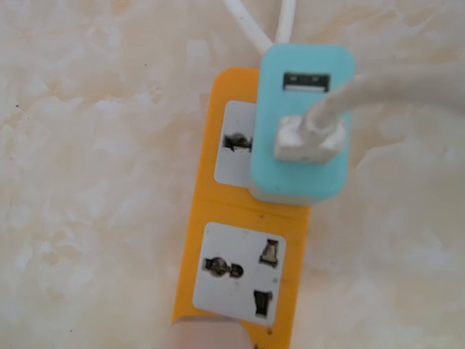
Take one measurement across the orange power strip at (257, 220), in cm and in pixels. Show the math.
True size ≈ 4.6 cm
Opposite edges: (191, 210), (308, 228)
Apparent size = √((308 − 191)² + (228 − 210)²) = 118 px
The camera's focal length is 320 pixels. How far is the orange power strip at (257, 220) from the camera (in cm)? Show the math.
Depth = focal length × true size / apparent size = 320 × 4.6 / 118 = 12.5 cm
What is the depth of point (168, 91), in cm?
17.4
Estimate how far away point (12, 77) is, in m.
0.19
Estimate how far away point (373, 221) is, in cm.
15.2
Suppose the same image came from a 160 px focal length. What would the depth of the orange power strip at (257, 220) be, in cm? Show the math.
Depth = focal length × true size / apparent size = 160 × 4.6 / 118 = 6.2 cm
